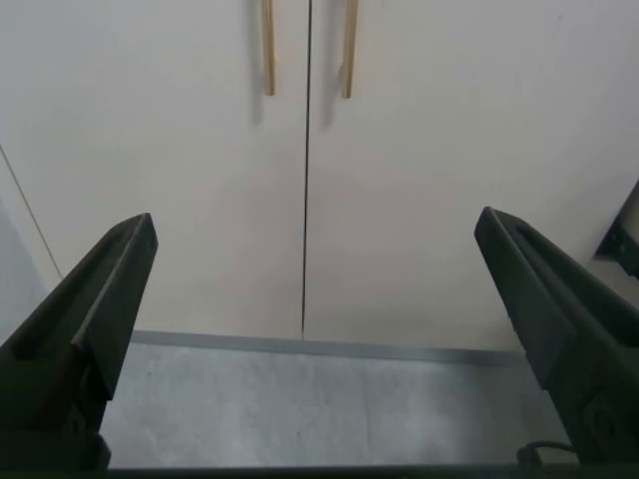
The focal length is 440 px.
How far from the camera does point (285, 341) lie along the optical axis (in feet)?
2.65

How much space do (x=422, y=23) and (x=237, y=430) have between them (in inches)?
25.77

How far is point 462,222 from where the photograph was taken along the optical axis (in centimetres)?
57.8

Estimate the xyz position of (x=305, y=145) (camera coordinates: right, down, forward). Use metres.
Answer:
(-0.018, -0.110, 0.512)

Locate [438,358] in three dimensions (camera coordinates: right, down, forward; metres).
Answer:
(0.224, 0.227, 0.836)

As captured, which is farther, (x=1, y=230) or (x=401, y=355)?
(x=401, y=355)

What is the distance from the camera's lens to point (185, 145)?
1.677 feet

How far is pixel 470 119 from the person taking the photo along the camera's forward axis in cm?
48.7

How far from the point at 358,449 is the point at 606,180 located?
0.53 metres

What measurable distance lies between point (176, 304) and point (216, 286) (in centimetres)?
8.3

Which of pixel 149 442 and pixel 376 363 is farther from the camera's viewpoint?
pixel 376 363

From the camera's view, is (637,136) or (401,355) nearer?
(637,136)

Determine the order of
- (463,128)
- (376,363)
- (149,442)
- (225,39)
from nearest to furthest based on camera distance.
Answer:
(225,39)
(463,128)
(149,442)
(376,363)

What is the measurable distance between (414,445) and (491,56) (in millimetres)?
589

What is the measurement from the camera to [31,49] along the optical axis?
442 mm

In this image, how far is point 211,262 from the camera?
0.63m

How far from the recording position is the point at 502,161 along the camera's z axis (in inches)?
20.46

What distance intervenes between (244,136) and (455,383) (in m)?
0.59

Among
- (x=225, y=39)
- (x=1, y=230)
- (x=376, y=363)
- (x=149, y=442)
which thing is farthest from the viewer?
(x=376, y=363)

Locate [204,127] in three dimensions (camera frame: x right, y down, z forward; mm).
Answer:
(-135, -130, 496)

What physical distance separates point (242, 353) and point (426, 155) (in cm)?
52.2

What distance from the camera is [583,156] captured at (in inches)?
20.19

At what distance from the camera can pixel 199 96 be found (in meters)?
0.47
